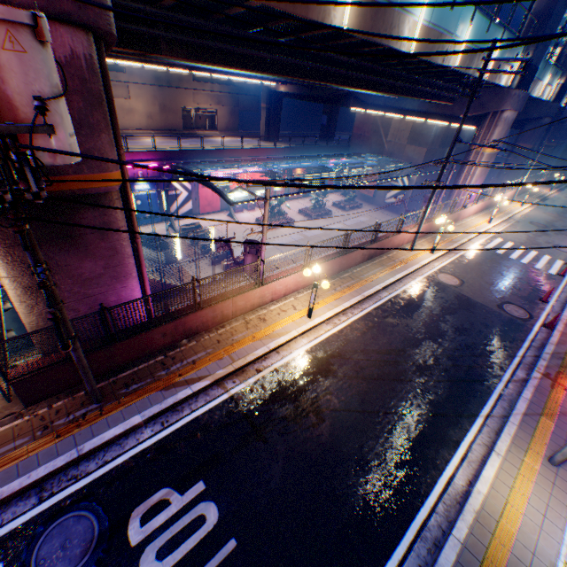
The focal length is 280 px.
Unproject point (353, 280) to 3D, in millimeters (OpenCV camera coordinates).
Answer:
(3417, -152, 13930)

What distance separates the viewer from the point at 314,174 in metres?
27.4

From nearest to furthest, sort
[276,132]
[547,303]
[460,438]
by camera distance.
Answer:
[460,438], [547,303], [276,132]

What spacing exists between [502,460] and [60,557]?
10.1m

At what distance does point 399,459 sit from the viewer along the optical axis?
24.1 feet

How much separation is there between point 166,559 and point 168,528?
466 mm

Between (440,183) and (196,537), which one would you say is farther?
(440,183)

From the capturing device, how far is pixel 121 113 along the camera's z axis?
133 ft

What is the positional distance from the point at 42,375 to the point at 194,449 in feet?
13.7

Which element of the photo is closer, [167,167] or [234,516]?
[234,516]

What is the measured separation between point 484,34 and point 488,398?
66.2 feet

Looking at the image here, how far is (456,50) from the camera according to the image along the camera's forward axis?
1551 cm

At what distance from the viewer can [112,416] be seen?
7234 mm

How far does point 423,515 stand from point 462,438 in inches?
103

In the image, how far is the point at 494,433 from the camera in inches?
323

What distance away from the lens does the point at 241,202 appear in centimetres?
1992

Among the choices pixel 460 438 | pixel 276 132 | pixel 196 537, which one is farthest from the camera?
pixel 276 132

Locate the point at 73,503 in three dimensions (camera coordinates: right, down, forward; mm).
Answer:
(-4354, 4574, 5891)

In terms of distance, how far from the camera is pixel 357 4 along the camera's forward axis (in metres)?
3.44

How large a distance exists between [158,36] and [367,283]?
40.9 feet

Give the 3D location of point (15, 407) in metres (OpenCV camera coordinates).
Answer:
(-6.67, 3.10, 7.06)

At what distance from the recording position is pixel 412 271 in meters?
15.5

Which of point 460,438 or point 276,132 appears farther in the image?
point 276,132
